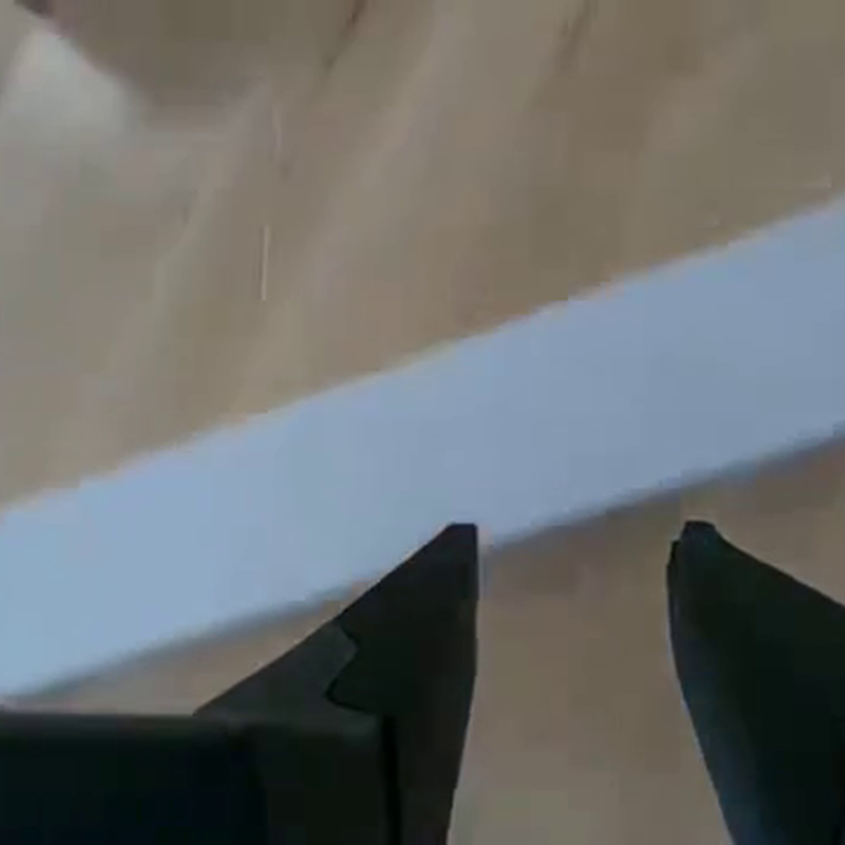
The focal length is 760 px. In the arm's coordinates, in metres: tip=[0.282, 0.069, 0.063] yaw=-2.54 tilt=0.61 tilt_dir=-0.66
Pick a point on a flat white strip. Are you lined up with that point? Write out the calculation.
Flat white strip: pixel (444, 447)
Where the gripper would land if lowered straight down: (609, 579)
Error right in the image ≈ -0.039 m
Error up in the image ≈ 0.033 m
Image right, in the arm's axes = (cos(yaw), sin(yaw)) = (cos(-2.54), sin(-2.54)) = (-0.824, -0.566)
Image up, in the arm's axes = (-sin(yaw), cos(yaw)) = (0.566, -0.824)
Move = error right · image right + error up · image up = -0.039 · (-0.824, -0.566) + 0.033 · (0.566, -0.824) = (0.051, -0.005) m
Goal = tip + move = (0.282, 0.069) + (0.051, -0.005) = (0.333, 0.064) m
Distance to move = √(0.051² + (-0.005)²) = 0.051 m
Lined up (within 0.02 m)? 0.051 ≥ 0.02, so no
